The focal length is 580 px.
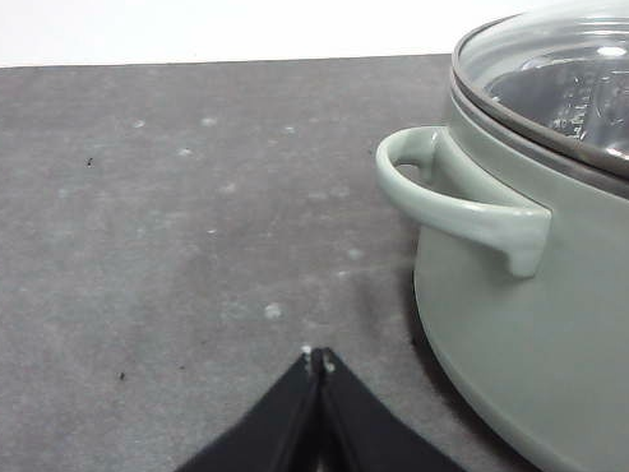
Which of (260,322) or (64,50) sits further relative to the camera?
(64,50)

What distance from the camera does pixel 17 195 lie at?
1.467ft

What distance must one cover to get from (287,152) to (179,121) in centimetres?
13.1

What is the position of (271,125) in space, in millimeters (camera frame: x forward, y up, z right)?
(564, 107, -42)

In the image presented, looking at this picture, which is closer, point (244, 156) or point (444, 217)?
point (444, 217)

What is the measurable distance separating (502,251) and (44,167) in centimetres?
42.2

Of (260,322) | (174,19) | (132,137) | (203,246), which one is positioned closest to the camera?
(260,322)

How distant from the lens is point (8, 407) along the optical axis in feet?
0.894

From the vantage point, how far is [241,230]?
40.3 centimetres

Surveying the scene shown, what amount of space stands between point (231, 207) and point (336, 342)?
0.163 m

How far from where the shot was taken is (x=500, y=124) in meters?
0.195

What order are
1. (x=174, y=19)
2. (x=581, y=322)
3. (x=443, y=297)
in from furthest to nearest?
1. (x=174, y=19)
2. (x=443, y=297)
3. (x=581, y=322)

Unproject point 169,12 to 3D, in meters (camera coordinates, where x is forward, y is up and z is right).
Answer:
(0.714, 0.271, -0.176)

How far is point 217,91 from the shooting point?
0.648m

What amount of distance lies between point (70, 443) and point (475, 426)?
18.0 centimetres

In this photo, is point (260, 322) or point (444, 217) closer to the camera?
point (444, 217)

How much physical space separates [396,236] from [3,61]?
0.594 m

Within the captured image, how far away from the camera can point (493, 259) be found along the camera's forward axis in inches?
7.82

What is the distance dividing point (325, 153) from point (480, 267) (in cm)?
31.6

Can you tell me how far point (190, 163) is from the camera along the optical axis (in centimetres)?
49.3

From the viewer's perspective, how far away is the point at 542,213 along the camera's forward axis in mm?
177

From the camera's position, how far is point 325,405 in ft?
0.342

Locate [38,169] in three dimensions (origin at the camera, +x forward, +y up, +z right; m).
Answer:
(0.486, 0.055, -0.228)
